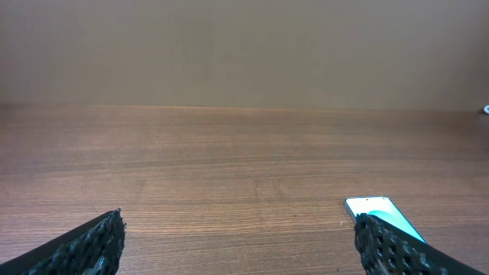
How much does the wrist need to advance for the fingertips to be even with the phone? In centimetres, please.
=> 19.7cm
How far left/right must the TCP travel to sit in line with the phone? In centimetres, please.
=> 18.6cm to the right
